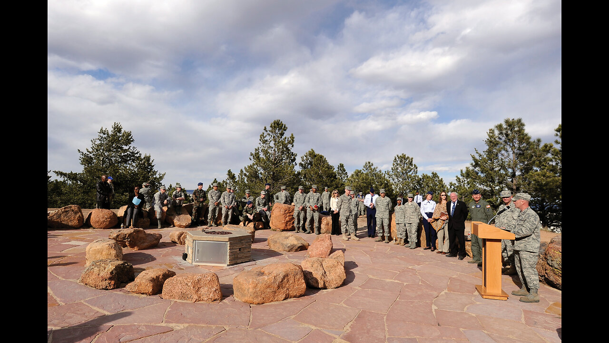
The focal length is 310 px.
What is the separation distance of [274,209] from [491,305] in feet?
28.8

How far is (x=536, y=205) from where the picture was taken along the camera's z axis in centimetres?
1761

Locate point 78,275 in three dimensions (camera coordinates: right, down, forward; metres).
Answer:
(-3.99, 1.83, 5.50)

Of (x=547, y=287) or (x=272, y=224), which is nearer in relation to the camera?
(x=547, y=287)

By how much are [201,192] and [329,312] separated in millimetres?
10338

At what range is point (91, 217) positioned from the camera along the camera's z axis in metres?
11.0

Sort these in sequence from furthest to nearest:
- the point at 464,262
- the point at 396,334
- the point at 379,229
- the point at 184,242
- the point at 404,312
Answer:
the point at 379,229 → the point at 184,242 → the point at 464,262 → the point at 404,312 → the point at 396,334

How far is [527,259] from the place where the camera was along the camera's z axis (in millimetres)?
4965

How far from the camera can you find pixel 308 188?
25.0m

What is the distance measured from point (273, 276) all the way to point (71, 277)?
367 centimetres

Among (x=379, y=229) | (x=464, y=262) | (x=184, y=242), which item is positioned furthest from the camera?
(x=379, y=229)

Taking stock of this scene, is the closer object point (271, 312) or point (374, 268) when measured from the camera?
point (271, 312)

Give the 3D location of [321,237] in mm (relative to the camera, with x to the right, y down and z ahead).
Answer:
(425, 1600, 7609)

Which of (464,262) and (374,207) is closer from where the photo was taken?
(464,262)

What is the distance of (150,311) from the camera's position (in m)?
4.05

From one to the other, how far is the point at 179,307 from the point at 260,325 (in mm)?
1252

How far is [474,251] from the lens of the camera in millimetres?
7297

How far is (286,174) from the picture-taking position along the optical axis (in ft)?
79.0

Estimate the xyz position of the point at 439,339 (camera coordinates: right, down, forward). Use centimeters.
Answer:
(151, 189, 349)

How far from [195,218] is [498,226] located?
1110 cm

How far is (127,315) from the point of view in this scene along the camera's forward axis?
3895 millimetres

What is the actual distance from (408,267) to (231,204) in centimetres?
803

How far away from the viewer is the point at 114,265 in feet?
16.5
